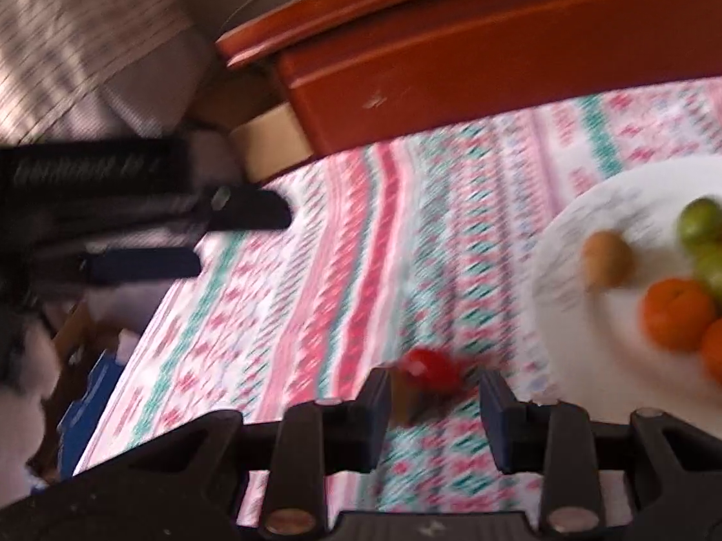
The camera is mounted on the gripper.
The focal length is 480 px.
**Question:** To centre the white plate @ (607, 368) in the photo, should the camera be panned right or left?
**Answer:** right

**Question:** Suppose the right side of the image were blacked out. Would the part of the white plate @ (607, 368) be hidden?
**Answer:** yes

